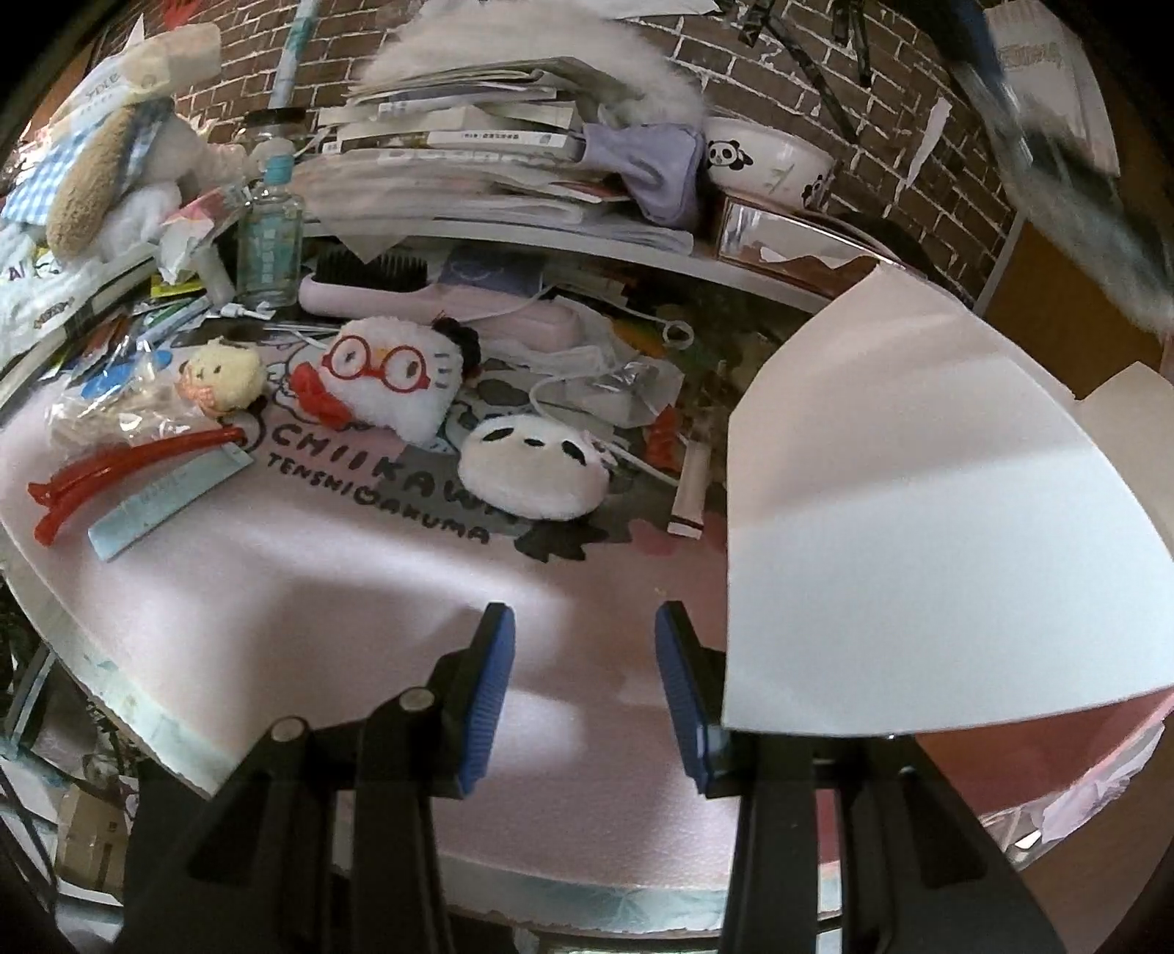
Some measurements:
What's the depth of the pink hairbrush in this frame in millimeters? Leave out the unit. 244
From the small yellow plush at pixel <224, 379>, how far is the box at pixel <940, 529> in millimeters? Leave out the unit. 241
How do the panda plush at pixel <536, 470> and the pink desk mat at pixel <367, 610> compare, which is closer to the camera? pink desk mat
Out of the box and the small yellow plush at pixel <224, 379>, which one is the farther away? small yellow plush
The panda plush at pixel <536, 470>: how long in millimeters? Leave out the unit. 59
